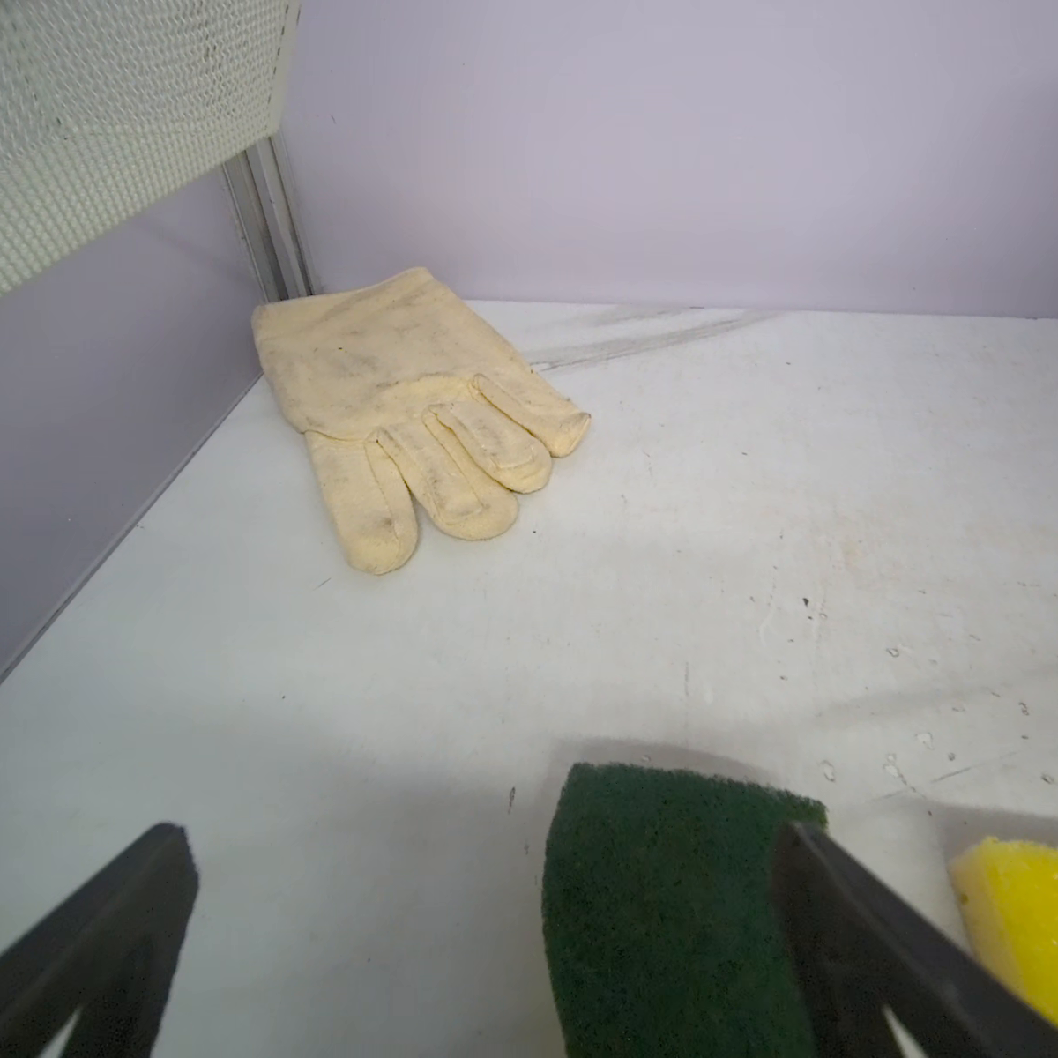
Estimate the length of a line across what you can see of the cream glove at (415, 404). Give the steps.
True size ≈ 12.8 cm
Edge pixels: (310, 451), (519, 358)
Size in pixels = √((519 − 310)² + (451 − 358)²) = 229 px
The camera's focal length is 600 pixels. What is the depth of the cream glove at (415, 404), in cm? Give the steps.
Distance from the camera = focal length × true size ÷ size in pixels = 600 × 12.8 ÷ 229 = 33.5 cm
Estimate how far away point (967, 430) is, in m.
0.281
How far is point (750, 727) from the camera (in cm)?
19.3
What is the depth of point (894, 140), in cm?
33.3
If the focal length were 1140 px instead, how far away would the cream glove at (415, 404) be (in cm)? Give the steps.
Distance from the camera = focal length × true size ÷ size in pixels = 1140 × 12.8 ÷ 229 = 63.7 cm
